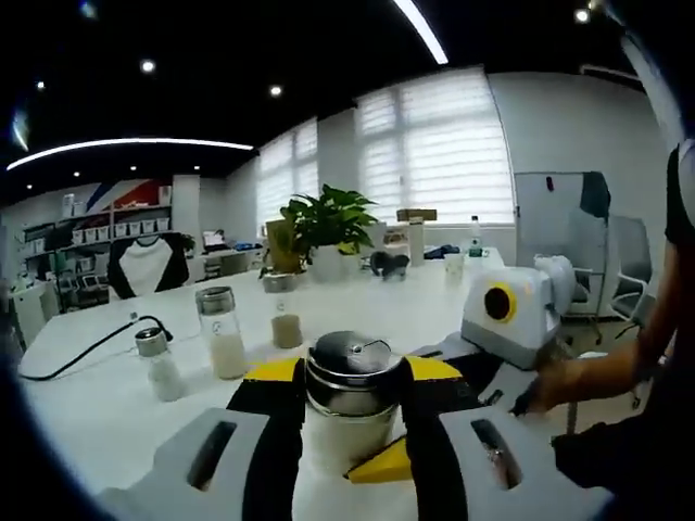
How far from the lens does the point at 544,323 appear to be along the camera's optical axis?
0.10 m

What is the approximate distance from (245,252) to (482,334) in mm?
3035

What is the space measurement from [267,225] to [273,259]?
182 millimetres

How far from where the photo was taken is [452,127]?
190.9cm

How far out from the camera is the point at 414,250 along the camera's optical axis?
1.02 metres

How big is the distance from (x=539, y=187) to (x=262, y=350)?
2.04 meters

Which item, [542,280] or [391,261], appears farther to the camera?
[391,261]

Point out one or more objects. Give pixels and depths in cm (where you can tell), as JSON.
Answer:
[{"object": "seasoning bottle", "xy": [348, 358], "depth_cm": 9.0}, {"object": "potted plant", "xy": [326, 223], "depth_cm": 82.2}, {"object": "white table", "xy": [98, 423]}, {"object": "black cable", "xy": [80, 355]}]

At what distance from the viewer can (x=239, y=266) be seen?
2.84 meters

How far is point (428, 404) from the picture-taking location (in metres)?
0.06

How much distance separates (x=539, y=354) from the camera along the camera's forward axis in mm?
100

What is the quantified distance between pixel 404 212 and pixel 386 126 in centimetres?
133.2

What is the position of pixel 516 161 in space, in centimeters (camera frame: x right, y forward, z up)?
(148.6, 157.0, 89.2)

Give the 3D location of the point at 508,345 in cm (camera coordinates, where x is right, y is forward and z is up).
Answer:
(10.4, 12.0, -5.9)

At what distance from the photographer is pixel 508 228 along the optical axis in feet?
5.58

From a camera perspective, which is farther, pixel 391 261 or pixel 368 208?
pixel 368 208

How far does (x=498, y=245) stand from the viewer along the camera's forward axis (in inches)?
69.88

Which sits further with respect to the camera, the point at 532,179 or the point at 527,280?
the point at 532,179
